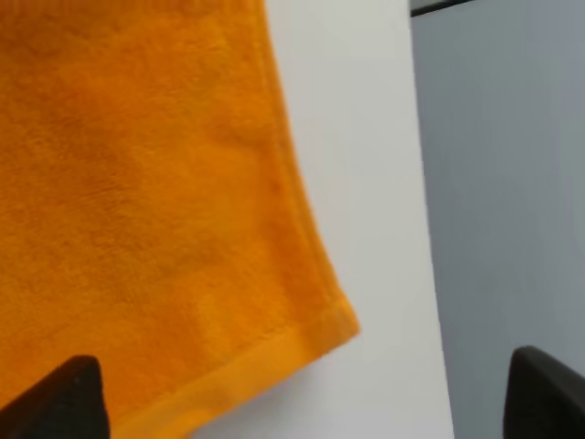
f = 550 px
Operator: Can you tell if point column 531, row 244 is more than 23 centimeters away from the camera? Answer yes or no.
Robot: yes
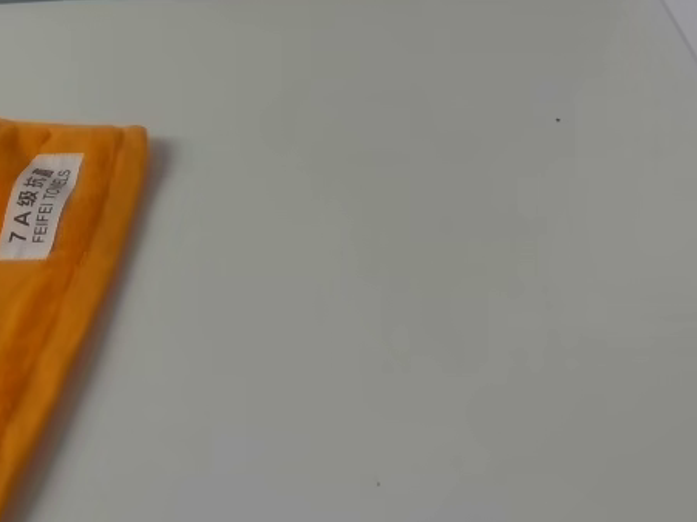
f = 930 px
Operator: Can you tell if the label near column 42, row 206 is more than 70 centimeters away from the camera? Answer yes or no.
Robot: no
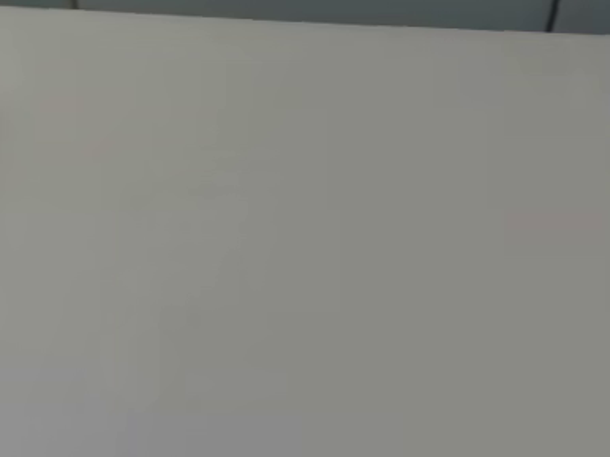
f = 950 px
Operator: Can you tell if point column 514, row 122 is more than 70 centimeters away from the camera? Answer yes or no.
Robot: no
